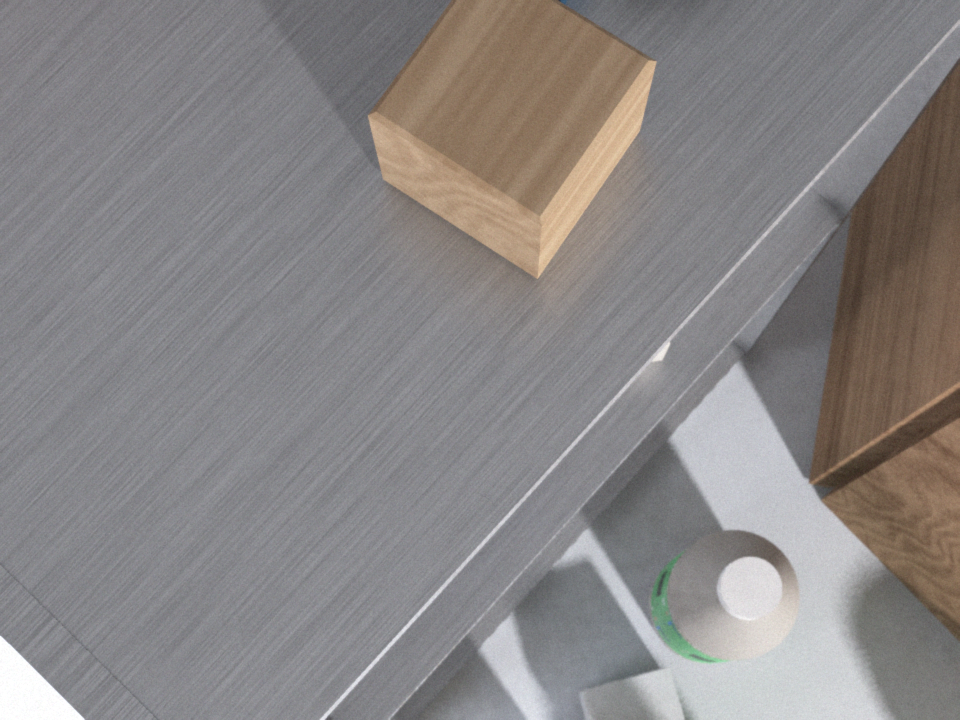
Input: Along the viewing direction, how far away is the bottle at pixel (725, 598) (mm)?
Output: 747 mm.
Input: Which is further off, the cube at pixel (511, 121) or pixel (42, 54)?
Output: Pixel (42, 54).
Input: Let me know the depth of pixel (349, 681). Measure in mm.
Output: 359 mm.
Input: Which sits further from the lens, pixel (617, 508) or pixel (302, 8)?
Output: Pixel (617, 508).
Input: does pixel (131, 234) sit further than 200 mm away from the lens
Output: Yes.
Input: What's the z-distance of pixel (456, 110) from the camera (mm)?
Output: 339 mm.
